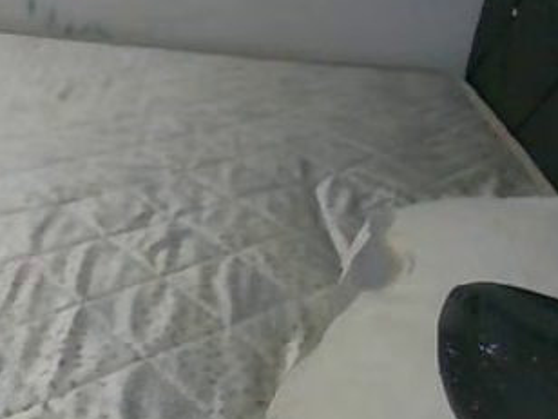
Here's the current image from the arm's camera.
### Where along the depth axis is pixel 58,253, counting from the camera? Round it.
29 in

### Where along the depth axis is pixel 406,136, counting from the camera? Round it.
46 in

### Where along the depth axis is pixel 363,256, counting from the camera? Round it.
25 in

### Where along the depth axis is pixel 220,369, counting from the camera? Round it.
25 in

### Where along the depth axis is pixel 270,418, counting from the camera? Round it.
18 in

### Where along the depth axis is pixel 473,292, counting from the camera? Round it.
4 in

